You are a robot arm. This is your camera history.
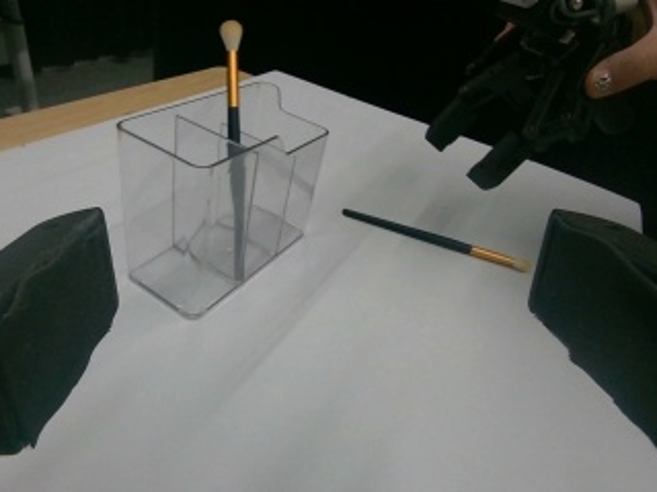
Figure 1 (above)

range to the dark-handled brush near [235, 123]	0.275 m
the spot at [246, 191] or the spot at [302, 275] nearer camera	The spot at [246, 191]
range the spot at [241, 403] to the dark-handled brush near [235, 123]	0.166 m
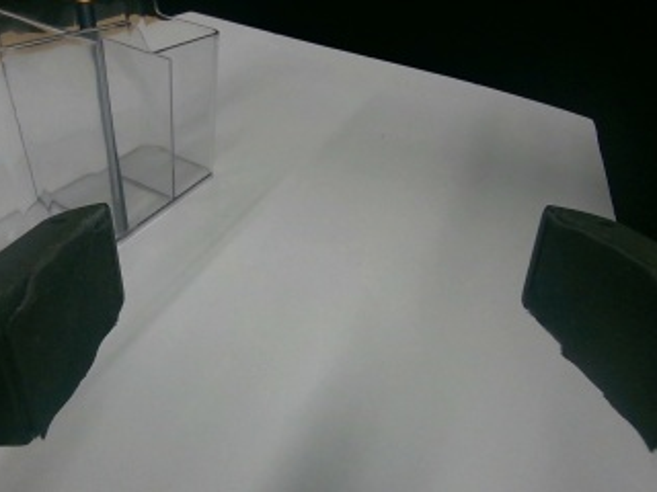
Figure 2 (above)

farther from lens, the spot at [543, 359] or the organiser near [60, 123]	The spot at [543, 359]
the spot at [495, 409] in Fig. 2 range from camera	0.181 m
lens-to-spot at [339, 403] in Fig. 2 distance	0.169 m
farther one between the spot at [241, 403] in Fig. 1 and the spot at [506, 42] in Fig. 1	The spot at [506, 42] in Fig. 1
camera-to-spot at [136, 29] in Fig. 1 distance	2.351 m
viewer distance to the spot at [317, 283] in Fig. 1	0.304 m
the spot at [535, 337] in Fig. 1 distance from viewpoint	0.310 m
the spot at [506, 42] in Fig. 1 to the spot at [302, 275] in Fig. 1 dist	0.229 m
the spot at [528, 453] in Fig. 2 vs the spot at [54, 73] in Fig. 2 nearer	The spot at [54, 73] in Fig. 2
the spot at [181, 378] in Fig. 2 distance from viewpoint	0.163 m
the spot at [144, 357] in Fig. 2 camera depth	0.167 m
